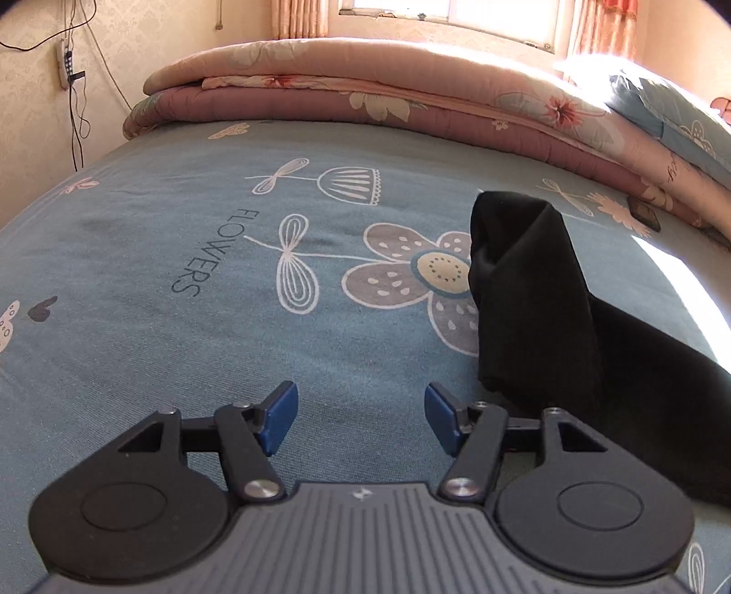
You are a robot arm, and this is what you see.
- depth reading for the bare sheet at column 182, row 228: 314 mm
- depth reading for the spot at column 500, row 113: 576 mm
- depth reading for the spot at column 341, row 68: 584 mm
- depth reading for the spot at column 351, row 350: 222 mm
